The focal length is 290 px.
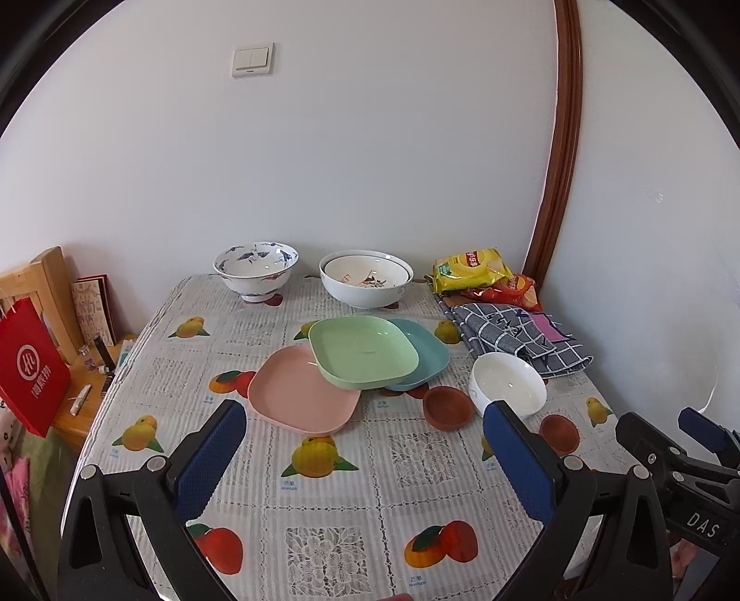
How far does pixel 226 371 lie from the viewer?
15.48 inches

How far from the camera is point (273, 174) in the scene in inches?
21.63

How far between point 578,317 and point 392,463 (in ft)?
2.11

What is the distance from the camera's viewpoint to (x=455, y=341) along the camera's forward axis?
0.52 meters

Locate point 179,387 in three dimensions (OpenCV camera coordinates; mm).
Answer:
(-276, 98, 350)

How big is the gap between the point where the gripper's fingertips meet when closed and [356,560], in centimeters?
21.2

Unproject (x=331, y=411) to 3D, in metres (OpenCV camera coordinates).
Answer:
(-0.044, 0.116, 0.354)

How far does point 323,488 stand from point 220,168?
0.65 meters

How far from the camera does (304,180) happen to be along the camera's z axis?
57.1 centimetres

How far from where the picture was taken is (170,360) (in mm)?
389

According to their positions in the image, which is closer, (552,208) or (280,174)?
(280,174)

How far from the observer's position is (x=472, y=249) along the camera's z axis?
0.73 meters

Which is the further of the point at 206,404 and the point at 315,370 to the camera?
the point at 315,370

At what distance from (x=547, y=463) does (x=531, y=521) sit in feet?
0.98

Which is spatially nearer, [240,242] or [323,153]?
[323,153]

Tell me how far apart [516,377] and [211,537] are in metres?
0.46

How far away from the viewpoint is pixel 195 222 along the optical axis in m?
0.57

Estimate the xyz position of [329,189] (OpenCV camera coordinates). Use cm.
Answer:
(-8.1, -30.0, 59.1)

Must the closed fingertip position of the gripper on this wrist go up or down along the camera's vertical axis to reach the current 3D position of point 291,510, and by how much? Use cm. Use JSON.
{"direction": "down", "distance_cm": 16.2}

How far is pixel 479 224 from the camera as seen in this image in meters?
0.69

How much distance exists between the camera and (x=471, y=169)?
1.970ft

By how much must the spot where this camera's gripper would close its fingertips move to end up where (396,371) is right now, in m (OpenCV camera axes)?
(0.043, 0.032, 0.255)

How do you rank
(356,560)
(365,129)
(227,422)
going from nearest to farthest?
(227,422) < (356,560) < (365,129)

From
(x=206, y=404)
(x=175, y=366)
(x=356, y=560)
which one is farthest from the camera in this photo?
(x=175, y=366)

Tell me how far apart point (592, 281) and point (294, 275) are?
76.4 cm

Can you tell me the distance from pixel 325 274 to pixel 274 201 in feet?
0.76

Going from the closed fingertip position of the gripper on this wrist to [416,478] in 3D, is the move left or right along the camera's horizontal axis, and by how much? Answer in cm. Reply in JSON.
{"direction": "right", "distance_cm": 5.9}
